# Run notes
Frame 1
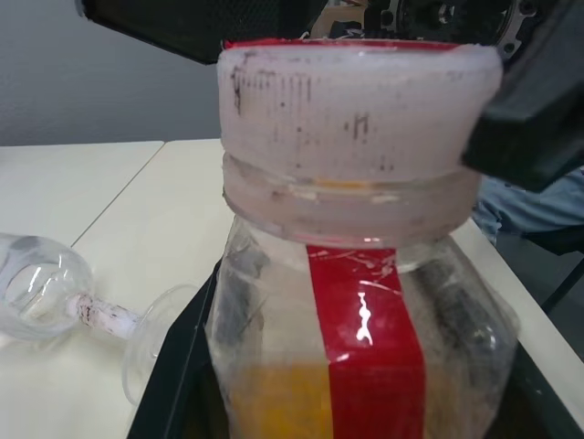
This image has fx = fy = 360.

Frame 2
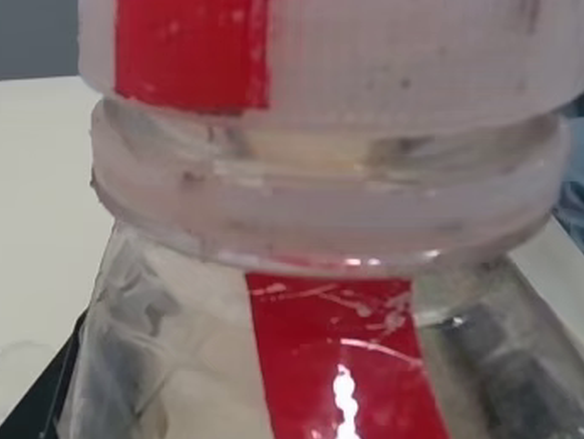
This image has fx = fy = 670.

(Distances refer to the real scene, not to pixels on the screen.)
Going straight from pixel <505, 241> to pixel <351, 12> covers 0.028 m.
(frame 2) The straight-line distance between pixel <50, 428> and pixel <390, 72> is 0.050 m.
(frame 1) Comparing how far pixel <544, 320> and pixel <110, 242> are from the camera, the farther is pixel <110, 242>.
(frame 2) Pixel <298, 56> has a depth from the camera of 0.069 m.
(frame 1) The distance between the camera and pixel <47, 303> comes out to 0.270 m.
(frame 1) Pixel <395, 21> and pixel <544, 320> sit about 0.243 m from each other.
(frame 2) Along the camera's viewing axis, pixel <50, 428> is 0.066 m out.
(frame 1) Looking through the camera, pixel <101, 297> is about 0.277 m away.
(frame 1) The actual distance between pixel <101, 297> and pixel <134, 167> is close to 0.293 m.
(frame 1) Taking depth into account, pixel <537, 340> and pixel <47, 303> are 0.353 m apart.
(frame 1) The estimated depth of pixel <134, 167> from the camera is 0.522 m.
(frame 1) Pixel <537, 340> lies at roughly 0.242 m from the camera.
